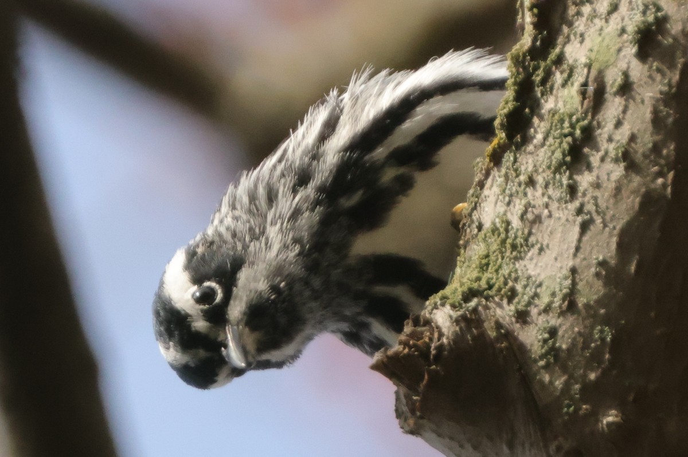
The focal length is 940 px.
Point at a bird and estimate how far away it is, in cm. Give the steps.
Position in the image: (320, 224)
Edge pixels: (180, 375), (483, 51)
Apparent span = √((483 - 180)² + (375 - 51)²) = 444 px
True span ≈ 7.8 cm
Distance from the camera = focal length × true span / apparent span = 940 × 7.8 / 444 = 16.5 cm
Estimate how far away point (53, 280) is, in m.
0.134
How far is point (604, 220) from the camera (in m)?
0.119
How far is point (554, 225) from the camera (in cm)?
12.3
